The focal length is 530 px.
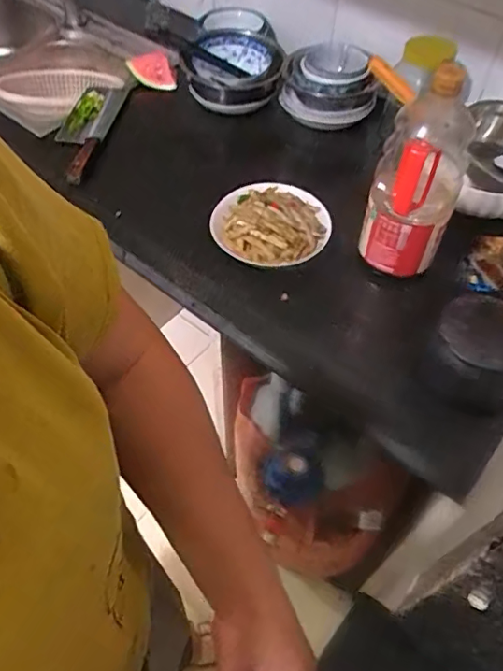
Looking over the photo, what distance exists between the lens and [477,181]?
0.816 metres

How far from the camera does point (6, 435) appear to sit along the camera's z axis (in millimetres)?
214

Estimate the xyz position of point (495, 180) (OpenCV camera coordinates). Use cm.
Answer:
(36.0, -22.8, 78.3)

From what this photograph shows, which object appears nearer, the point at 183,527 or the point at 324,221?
the point at 183,527

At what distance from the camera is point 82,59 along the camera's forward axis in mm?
1340

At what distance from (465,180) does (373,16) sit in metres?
0.431

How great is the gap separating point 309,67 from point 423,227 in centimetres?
51.6

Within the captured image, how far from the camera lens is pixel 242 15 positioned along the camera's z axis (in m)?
1.187

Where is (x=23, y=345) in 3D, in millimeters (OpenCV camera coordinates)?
(-98, 4, 228)

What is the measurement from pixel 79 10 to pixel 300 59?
67.7 centimetres

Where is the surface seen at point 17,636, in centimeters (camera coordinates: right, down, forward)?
(-9.7, 12.5, 22.0)

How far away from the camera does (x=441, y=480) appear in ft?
2.495

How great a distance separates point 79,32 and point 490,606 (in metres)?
1.481

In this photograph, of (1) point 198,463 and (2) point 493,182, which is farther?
(2) point 493,182

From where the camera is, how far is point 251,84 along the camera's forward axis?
108.9 cm

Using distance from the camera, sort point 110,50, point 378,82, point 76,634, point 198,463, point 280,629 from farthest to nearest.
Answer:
point 110,50, point 378,82, point 198,463, point 280,629, point 76,634

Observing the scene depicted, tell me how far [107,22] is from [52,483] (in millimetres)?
1384

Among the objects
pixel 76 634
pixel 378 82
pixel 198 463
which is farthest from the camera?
pixel 378 82

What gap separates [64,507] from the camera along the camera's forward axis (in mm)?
236

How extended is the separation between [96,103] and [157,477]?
90.1cm

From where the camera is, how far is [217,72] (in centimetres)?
108.9

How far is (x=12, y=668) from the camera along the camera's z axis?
0.714 feet

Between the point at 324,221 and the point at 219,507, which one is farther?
the point at 324,221
